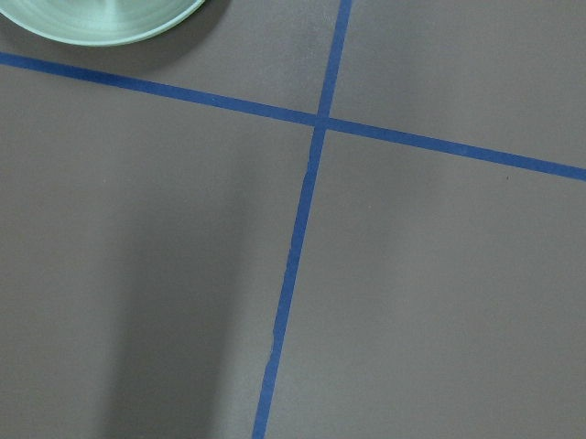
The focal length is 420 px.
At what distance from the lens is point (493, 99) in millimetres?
361

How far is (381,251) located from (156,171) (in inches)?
7.86

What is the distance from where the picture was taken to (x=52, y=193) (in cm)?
35.0

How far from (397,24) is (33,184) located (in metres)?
0.336

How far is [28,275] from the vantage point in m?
0.347

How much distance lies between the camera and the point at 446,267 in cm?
35.4

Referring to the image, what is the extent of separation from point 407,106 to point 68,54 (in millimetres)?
291

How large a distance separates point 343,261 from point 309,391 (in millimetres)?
111

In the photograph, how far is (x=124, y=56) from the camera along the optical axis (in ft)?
1.169

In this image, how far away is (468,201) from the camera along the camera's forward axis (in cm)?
35.7

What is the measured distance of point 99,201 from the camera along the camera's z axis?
1.150ft

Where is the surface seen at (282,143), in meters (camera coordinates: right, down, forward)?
(-0.009, -0.063, 0.356)

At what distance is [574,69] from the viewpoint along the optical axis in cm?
36.4

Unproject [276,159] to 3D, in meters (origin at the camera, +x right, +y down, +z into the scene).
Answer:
(-0.014, -0.049, 0.355)

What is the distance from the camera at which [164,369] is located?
346mm

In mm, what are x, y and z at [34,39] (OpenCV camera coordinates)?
(-219, -151, 355)

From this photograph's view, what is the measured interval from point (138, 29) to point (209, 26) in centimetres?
5.8

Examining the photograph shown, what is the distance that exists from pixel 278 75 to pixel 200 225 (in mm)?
143
